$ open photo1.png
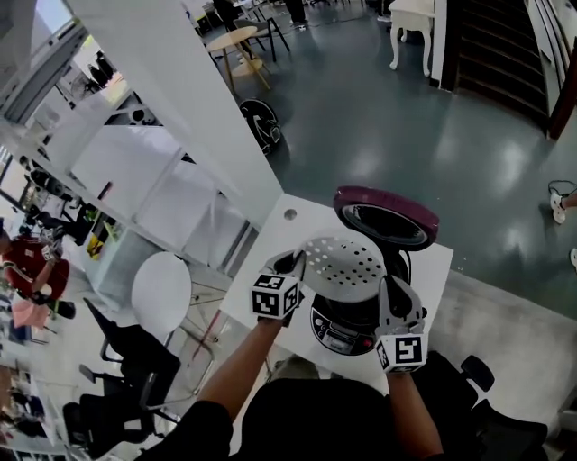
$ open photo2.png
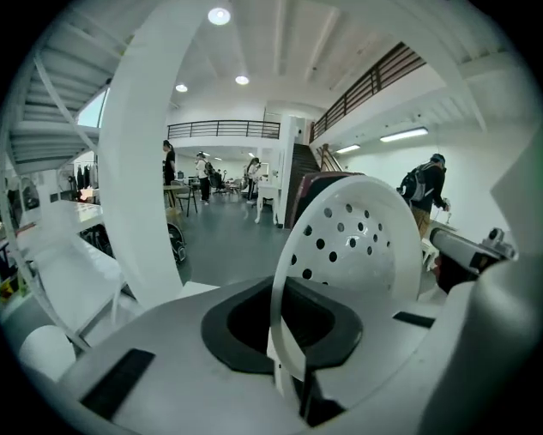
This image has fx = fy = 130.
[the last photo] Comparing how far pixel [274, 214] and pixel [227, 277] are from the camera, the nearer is pixel [227, 277].
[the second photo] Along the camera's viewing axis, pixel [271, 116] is 16 feet out.
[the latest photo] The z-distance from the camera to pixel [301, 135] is 17 feet.
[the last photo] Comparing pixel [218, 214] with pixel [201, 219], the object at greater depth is pixel [218, 214].
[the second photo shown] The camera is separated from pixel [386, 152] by 8 feet.
